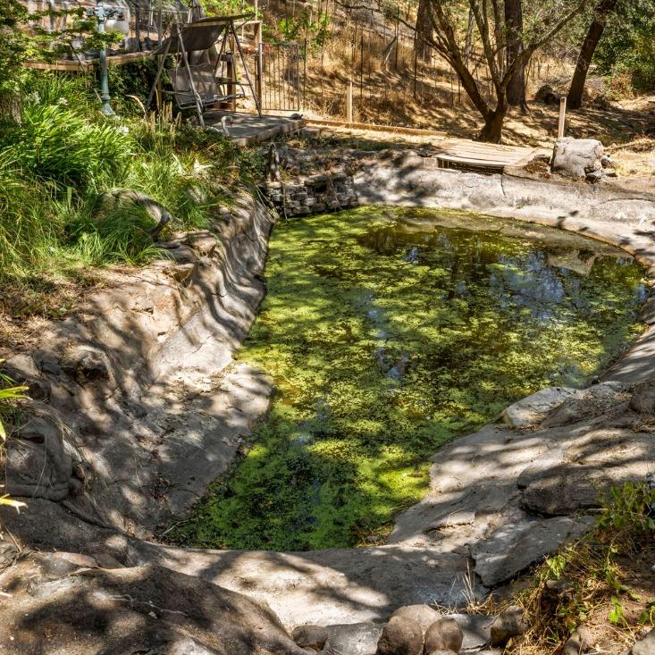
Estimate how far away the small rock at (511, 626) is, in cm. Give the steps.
Endpoints: (489, 641), (526, 619)
Real span ~ 14.9 cm
Span in the image = sqrt((526 - 489)**2 + (641 - 619)**2) = 43 px
Focal length ~ 830 px
Distance = focal length * real span / span in the image = 830 * 14.9 / 43 = 287.6 cm
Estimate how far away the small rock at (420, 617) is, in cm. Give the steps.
Endpoints: (391, 617), (442, 617)
Real span ~ 18.8 cm
Span in the image = 442 - 391 = 51 px
Distance = focal length * real span / span in the image = 830 * 18.8 / 51 = 306.0 cm
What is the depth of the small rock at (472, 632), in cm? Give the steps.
Endpoints: (444, 617), (493, 617)
Real span ~ 18.0 cm
Span in the image = 493 - 444 = 49 px
Distance = focal length * real span / span in the image = 830 * 18.0 / 49 = 304.9 cm
